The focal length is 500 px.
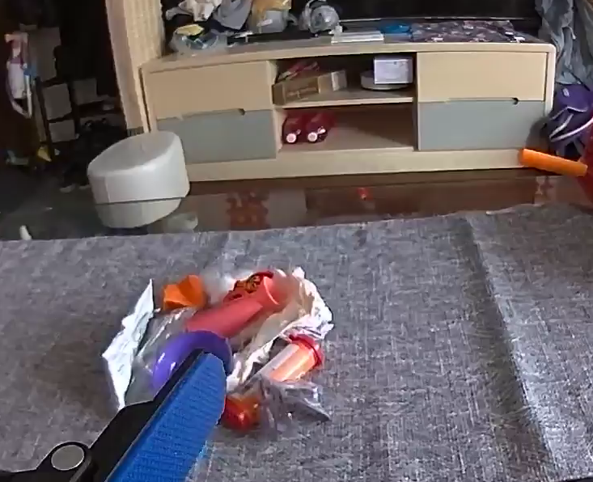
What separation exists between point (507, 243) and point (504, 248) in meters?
0.011

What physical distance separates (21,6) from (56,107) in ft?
1.764

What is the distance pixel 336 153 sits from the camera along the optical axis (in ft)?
5.723

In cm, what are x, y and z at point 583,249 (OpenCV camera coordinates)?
(32.6, 1.3, 50.3)

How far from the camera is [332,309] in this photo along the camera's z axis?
48.8 cm

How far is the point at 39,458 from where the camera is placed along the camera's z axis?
1.169 ft

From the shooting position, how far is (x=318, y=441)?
35.1 cm

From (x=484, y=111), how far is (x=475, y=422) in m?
1.453

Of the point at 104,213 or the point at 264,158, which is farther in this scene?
the point at 264,158

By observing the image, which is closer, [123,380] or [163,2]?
[123,380]

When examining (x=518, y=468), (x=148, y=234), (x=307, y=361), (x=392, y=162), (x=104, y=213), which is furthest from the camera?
(x=392, y=162)

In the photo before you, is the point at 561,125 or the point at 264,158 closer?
the point at 561,125

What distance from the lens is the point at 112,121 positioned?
214.7cm

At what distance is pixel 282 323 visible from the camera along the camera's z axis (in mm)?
406

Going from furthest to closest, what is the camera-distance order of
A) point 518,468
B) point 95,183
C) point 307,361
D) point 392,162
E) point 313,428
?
point 392,162 > point 95,183 > point 307,361 > point 313,428 > point 518,468

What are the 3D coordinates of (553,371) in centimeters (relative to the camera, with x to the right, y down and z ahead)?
(20.6, 11.2, 36.1)

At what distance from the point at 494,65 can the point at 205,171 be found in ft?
3.598

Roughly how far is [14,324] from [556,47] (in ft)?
5.511

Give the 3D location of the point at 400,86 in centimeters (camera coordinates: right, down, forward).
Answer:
(35.0, -54.1, 164.8)

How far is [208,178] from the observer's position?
1833 millimetres

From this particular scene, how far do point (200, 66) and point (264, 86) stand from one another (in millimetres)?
246

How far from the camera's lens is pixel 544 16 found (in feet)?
5.225

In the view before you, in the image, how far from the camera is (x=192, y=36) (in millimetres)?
1776
